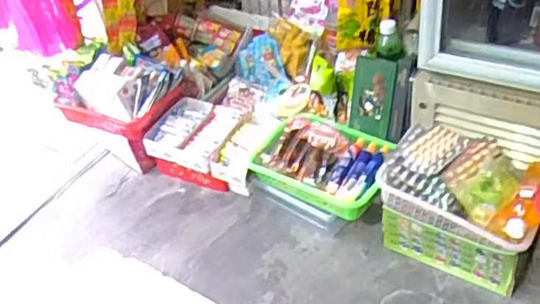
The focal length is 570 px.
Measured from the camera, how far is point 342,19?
1.137 meters

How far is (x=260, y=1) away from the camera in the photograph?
4.576 feet

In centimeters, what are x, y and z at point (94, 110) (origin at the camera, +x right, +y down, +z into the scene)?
(-38.7, -9.2, 125.7)

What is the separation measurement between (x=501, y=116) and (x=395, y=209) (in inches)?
9.84

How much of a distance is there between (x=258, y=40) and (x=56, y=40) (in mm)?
458

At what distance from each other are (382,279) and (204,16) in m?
0.791

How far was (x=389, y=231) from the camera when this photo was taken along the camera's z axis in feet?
3.459

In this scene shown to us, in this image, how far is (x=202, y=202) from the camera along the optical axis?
49.29 inches

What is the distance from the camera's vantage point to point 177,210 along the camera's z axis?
1.226 meters

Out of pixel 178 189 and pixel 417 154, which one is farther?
pixel 178 189

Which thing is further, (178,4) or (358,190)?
(178,4)

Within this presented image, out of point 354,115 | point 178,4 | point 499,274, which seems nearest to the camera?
point 499,274

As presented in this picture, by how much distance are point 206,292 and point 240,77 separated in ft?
1.788

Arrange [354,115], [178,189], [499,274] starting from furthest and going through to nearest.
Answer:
[178,189]
[354,115]
[499,274]

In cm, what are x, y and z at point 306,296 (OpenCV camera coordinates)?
(6.6, 26.0, 103.3)

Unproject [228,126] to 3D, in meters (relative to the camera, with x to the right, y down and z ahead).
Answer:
(-0.091, -0.055, 1.246)

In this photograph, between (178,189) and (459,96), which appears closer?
(459,96)

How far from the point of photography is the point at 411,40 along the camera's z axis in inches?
44.63

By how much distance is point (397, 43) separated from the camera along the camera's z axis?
44.52 inches

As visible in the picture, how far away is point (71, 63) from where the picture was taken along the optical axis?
4.124 feet

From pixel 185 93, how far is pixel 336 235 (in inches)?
18.79

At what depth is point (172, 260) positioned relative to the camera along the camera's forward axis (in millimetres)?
1131

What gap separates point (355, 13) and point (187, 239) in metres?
0.565
